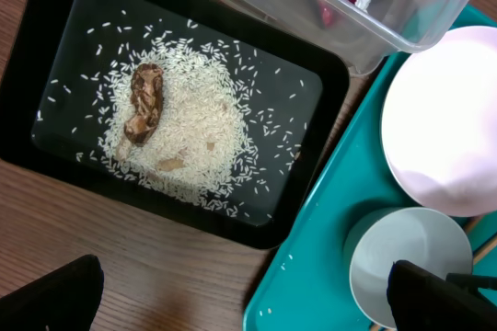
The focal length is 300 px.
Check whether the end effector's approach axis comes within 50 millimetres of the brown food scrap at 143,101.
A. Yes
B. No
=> B
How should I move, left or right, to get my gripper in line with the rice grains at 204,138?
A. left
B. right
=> A
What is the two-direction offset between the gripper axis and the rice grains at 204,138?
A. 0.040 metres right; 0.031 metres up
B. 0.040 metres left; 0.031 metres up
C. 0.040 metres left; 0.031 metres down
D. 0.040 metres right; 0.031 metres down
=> C
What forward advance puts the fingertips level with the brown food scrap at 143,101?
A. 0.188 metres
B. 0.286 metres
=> A
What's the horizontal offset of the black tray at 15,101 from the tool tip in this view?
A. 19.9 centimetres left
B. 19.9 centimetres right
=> A
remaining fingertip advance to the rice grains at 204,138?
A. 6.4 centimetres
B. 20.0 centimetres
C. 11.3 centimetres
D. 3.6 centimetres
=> B
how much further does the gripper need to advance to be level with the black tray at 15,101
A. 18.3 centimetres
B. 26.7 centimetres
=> A
